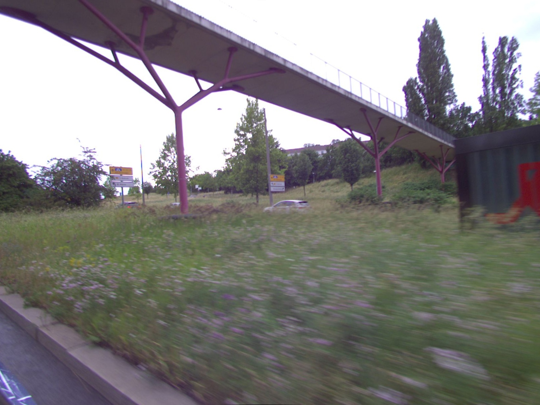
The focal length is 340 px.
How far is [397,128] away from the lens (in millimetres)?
29850

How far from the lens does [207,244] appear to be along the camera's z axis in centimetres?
670

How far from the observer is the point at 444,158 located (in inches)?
1913

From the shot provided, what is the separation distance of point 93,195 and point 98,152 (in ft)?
17.8

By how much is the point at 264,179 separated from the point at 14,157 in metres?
24.1

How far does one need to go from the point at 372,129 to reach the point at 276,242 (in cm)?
2145

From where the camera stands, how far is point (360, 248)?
546cm

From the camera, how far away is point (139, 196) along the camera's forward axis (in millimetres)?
65756

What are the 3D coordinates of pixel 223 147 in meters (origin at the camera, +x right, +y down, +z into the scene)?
(-5.38, -6.10, 38.70)

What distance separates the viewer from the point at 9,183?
23186 mm

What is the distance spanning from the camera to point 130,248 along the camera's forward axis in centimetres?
746

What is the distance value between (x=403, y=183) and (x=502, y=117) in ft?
54.3

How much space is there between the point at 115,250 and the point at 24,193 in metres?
21.8

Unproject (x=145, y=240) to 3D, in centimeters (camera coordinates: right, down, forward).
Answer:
(-299, 89, 802)

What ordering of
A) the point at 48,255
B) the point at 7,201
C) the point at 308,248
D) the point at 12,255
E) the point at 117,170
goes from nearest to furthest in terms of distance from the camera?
the point at 308,248, the point at 12,255, the point at 48,255, the point at 7,201, the point at 117,170

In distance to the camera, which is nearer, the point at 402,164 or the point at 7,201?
the point at 7,201

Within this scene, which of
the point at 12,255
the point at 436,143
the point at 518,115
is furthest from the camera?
the point at 518,115

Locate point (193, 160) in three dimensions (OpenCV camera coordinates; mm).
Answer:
(-12358, -6664, 54551)

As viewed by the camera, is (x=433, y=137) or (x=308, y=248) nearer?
(x=308, y=248)

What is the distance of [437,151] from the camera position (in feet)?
140

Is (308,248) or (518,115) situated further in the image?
(518,115)

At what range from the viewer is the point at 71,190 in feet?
83.4

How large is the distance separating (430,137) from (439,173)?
62.6 feet
